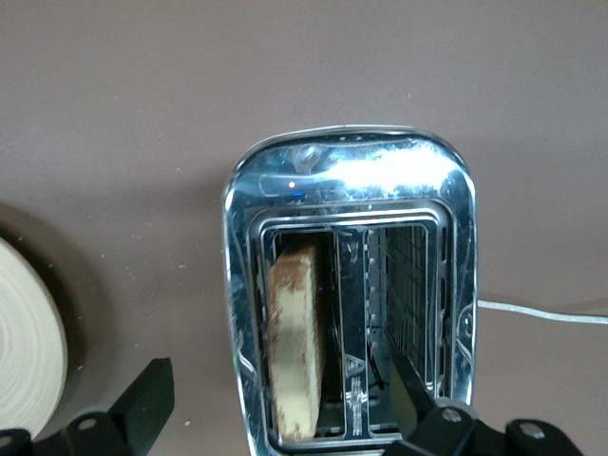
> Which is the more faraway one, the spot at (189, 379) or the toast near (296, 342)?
That's the spot at (189, 379).
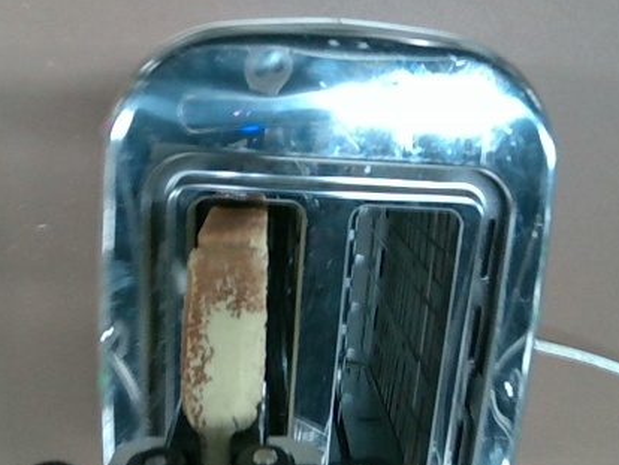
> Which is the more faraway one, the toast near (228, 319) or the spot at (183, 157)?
That's the spot at (183, 157).
